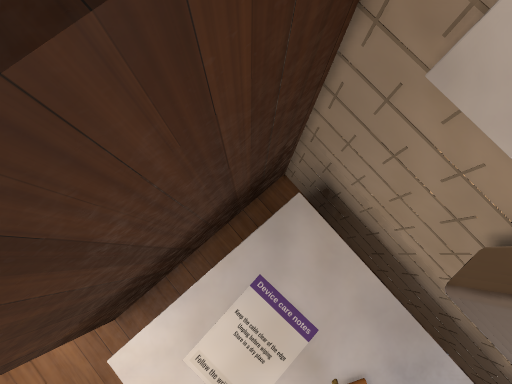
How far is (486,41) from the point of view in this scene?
20.86 inches

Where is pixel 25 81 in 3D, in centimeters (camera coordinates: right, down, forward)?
(-22.3, -10.7, 31.1)

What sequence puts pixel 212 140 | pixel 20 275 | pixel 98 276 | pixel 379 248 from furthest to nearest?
pixel 379 248, pixel 98 276, pixel 212 140, pixel 20 275

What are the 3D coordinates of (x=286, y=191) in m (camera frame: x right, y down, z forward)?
(0.220, -0.004, 2.313)

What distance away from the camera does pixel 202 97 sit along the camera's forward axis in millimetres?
581

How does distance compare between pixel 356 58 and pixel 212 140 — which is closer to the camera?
pixel 212 140

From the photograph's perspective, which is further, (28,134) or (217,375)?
(217,375)

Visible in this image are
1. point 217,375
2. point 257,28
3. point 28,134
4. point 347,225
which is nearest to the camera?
point 28,134

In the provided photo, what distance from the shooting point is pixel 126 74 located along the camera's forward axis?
1.311 feet

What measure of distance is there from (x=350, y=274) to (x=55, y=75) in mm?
1419

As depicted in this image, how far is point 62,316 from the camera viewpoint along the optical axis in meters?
1.11

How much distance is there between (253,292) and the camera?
146.2 cm

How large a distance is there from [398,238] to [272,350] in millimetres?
766

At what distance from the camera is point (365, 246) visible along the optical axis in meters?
1.98

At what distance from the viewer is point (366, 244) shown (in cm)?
193.4

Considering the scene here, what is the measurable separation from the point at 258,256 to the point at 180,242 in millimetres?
394

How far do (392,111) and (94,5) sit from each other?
815 mm

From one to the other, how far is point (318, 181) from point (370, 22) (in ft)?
3.76

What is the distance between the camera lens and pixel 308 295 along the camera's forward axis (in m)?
1.47

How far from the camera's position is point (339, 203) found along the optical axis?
5.959 ft

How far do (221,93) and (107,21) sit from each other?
0.31 metres

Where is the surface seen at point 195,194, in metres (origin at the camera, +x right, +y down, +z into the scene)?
(-0.202, 0.008, 1.069)

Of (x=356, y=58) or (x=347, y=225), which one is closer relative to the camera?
(x=356, y=58)
